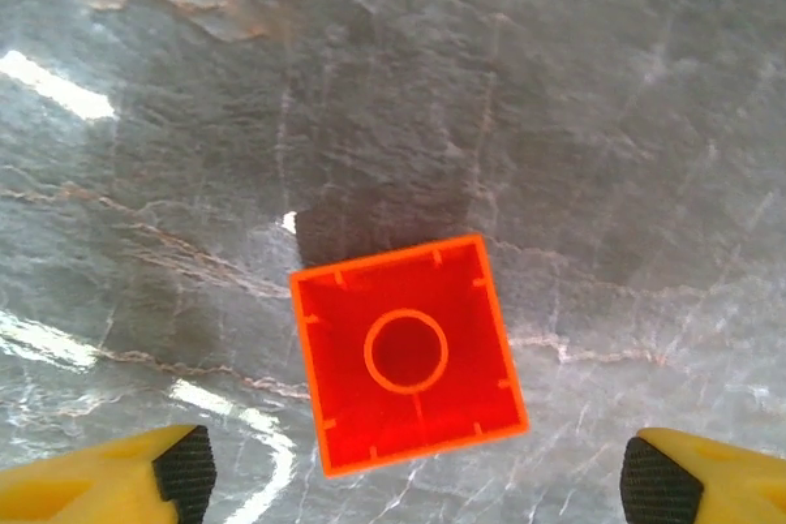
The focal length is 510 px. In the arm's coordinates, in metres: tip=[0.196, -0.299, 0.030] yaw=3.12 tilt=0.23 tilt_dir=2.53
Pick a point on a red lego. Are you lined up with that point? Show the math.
Red lego: pixel (412, 377)
Spot straight below the gripper: (399, 374)
Gap right in the image ≈ 0.000 m
Gap up in the image ≈ 0.018 m
Image right, in the arm's axes = (cos(yaw), sin(yaw)) = (cos(3.12), sin(3.12)) = (-1.000, 0.022)
Image up, in the arm's axes = (-sin(yaw), cos(yaw)) = (-0.022, -1.000)
Move = gap right × image right + gap up × image up = 0.000 × (-1.000, 0.022) + 0.018 × (-0.022, -1.000) = (0.000, -0.018) m
New position = tip + move = (0.196, -0.299) + (0.000, -0.018) = (0.196, -0.317) m
Distance to move = √(0.000² + (-0.018)²) = 0.018 m
Lined up (within 0.02 m)? 0.018 < 0.02, so yes
